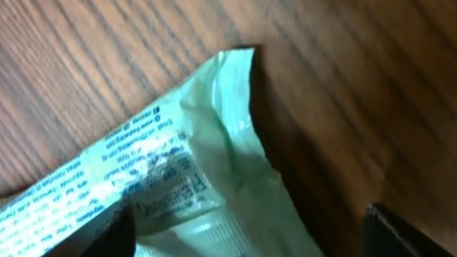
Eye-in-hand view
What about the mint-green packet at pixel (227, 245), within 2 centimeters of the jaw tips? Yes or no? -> yes
